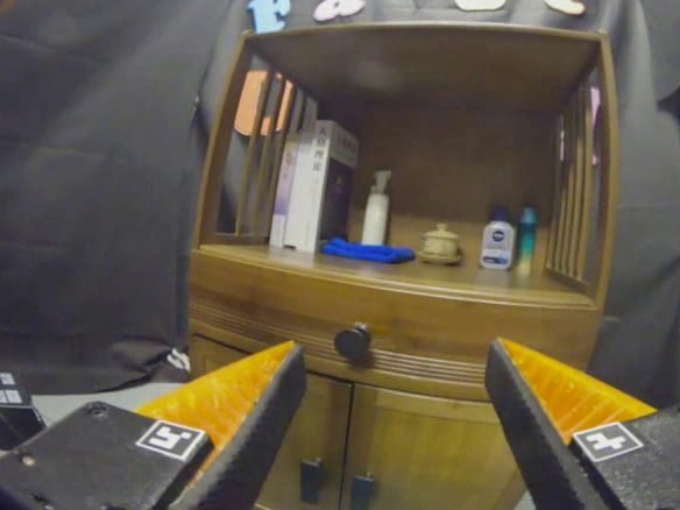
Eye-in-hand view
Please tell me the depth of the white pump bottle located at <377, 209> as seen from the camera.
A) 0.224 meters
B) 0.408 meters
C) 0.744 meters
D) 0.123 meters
C) 0.744 meters
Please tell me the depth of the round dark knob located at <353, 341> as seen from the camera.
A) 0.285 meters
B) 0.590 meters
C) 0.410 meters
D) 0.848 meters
C) 0.410 meters
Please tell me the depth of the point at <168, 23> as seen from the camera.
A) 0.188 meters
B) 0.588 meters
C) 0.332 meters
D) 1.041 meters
D) 1.041 meters
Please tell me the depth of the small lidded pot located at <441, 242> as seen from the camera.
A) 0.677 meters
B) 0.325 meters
A) 0.677 meters
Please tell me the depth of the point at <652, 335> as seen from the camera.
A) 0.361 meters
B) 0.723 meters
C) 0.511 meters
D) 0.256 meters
B) 0.723 meters
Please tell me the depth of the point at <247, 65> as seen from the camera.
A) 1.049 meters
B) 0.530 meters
B) 0.530 meters
